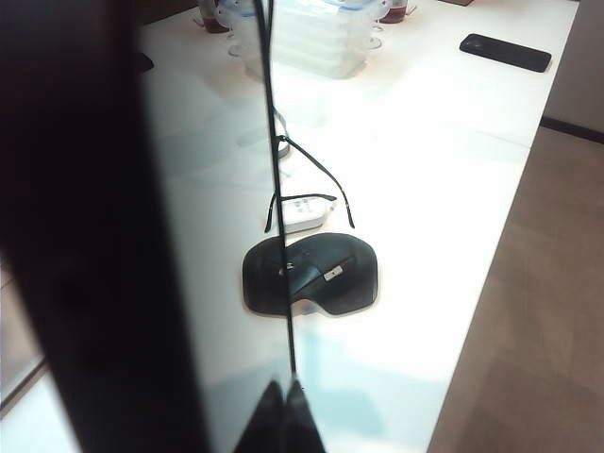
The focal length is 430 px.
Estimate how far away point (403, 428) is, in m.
0.319
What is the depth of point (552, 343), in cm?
122.5
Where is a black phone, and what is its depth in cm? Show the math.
Location: (477, 44)
Edge pixels: (463, 40), (548, 64)
Size in the image = sqrt((548 - 463)^2 + (64 - 40)^2) = 88 px
Actual size: about 16.7 cm
Depth = focal length * actual size / size in the image = 430 * 16.7 / 88 = 81.6 cm
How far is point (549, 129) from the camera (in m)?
2.084
